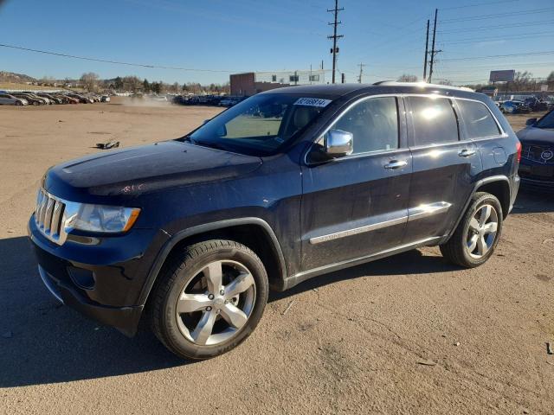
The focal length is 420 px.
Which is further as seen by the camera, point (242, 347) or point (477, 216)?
point (477, 216)

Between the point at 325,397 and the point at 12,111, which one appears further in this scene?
the point at 12,111

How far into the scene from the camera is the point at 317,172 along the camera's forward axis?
124 inches

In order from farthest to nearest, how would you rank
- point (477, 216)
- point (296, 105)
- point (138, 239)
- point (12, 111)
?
point (12, 111), point (477, 216), point (296, 105), point (138, 239)

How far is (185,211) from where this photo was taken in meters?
2.59

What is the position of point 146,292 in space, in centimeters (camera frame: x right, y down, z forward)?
(-80, 53, 259)

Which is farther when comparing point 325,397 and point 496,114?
point 496,114

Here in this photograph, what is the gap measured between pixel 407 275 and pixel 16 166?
9.06 m

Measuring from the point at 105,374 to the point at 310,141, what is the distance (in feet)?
7.06

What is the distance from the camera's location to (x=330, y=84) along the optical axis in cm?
414

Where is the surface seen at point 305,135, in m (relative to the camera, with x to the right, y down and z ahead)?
(0.22, -0.56, 3.23)

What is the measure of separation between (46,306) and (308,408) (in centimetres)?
236

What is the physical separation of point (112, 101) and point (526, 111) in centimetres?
6503

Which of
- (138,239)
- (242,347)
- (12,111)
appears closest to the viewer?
(138,239)

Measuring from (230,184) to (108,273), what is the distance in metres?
0.93

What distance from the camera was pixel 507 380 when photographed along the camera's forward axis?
2740mm

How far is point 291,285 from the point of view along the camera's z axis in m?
3.25

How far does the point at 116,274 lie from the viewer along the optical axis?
2.48 metres

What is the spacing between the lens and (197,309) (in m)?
2.79

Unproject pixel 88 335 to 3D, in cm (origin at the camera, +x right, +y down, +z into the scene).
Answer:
(-140, 96, 313)

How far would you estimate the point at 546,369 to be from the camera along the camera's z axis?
288 cm

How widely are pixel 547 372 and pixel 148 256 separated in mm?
2754

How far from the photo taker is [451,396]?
2.59 meters
